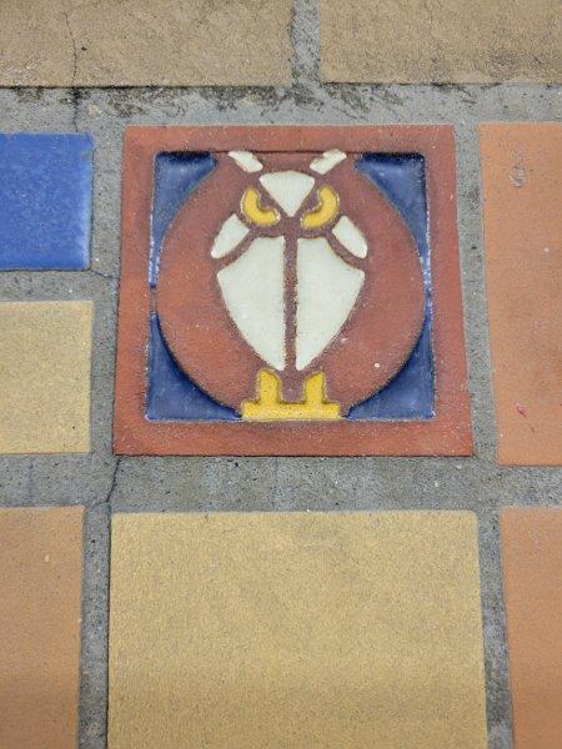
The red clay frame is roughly 101mm across.
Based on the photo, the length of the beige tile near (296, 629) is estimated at 101mm.
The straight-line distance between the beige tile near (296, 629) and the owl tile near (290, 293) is 95mm.
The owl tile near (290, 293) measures 98mm across.
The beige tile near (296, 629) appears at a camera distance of 346mm.
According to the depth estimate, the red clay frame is 356mm from the camera.
